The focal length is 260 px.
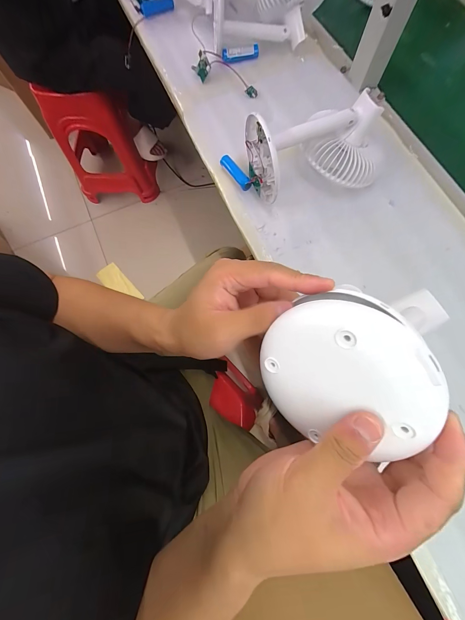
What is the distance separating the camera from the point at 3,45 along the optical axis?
78.8cm

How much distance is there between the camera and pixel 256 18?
46.5 cm

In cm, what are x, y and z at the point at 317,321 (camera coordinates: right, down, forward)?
(5.2, 0.7, 16.1)

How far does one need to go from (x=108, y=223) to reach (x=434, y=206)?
1492 mm

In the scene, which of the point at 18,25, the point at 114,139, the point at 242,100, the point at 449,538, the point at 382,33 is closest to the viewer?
the point at 449,538

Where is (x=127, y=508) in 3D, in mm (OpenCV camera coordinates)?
(-94, 178, 232)

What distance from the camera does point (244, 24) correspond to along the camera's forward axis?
471 mm

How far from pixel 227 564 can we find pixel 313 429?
0.096 metres

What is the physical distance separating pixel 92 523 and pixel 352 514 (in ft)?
0.596

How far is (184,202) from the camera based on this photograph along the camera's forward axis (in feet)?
4.624

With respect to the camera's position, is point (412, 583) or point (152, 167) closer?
point (412, 583)

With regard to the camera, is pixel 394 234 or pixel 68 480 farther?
pixel 394 234

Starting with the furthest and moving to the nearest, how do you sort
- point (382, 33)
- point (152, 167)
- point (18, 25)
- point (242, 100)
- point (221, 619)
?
point (152, 167) > point (18, 25) > point (242, 100) > point (382, 33) > point (221, 619)

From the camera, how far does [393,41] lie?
1.311 ft

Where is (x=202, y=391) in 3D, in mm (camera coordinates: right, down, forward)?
(-57, 152, 482)

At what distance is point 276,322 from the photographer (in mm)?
180

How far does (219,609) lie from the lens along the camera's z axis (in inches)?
6.91

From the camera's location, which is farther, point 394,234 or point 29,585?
point 394,234

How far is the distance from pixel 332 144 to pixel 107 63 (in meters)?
0.837

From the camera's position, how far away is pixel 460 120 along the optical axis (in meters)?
0.609

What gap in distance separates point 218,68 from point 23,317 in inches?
21.71

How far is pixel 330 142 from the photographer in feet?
1.162

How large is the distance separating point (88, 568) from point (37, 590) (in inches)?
1.51
